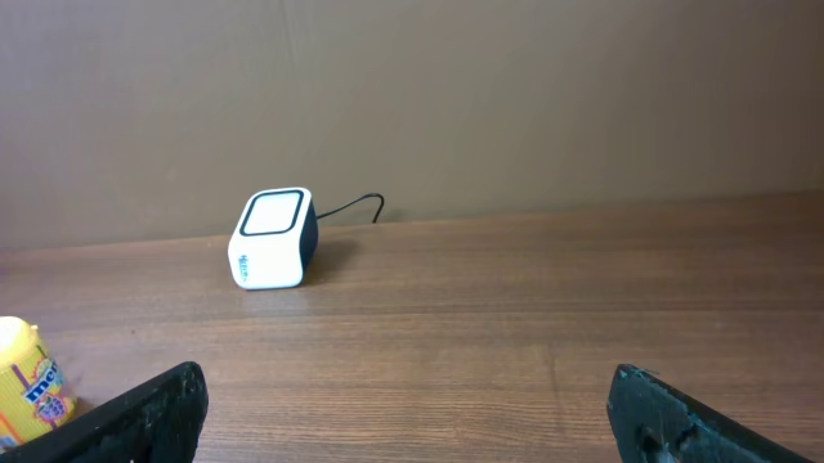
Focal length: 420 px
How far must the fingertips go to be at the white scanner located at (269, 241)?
My estimate: 428 mm.
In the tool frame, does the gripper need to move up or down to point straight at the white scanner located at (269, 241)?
It's down in the gripper's frame.
